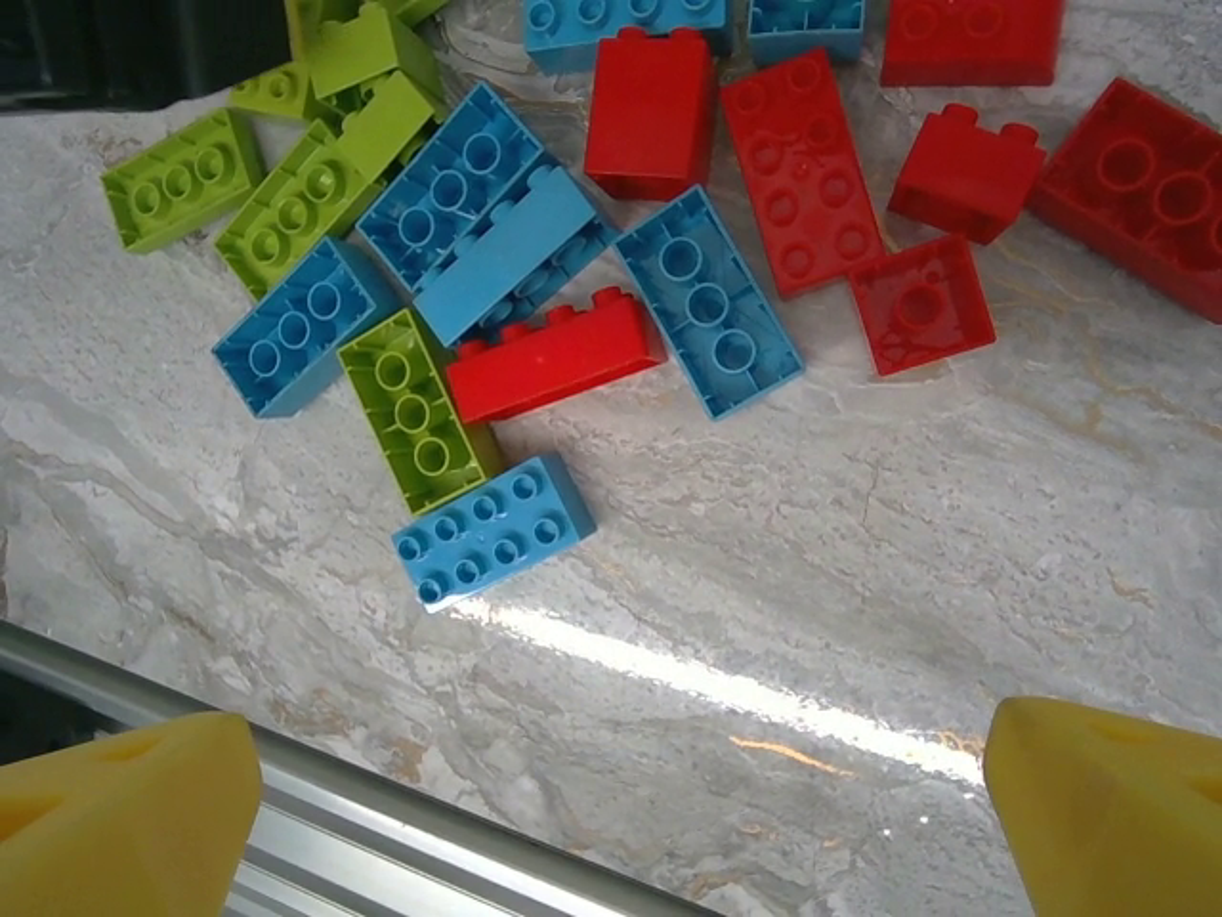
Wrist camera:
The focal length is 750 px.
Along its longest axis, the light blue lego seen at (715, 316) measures 63 millimetres.
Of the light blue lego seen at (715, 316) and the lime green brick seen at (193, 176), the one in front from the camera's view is the light blue lego.
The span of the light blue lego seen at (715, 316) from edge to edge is 31 millimetres.
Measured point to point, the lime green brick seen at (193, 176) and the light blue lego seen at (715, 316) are 206 millimetres apart.
